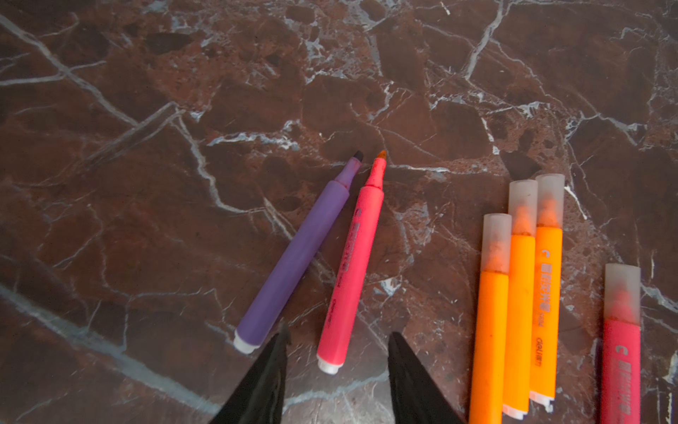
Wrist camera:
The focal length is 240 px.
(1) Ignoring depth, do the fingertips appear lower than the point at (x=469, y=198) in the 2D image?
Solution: Yes.
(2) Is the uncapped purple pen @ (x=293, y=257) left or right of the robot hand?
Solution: It's left for the uncapped purple pen @ (x=293, y=257).
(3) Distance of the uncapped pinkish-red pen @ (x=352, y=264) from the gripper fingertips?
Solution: Distance is 48 millimetres.
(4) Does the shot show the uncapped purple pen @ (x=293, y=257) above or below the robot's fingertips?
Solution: In the shot, the uncapped purple pen @ (x=293, y=257) is above the robot's fingertips.
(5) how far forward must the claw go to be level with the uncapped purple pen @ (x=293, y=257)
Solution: I'd say 46 millimetres.
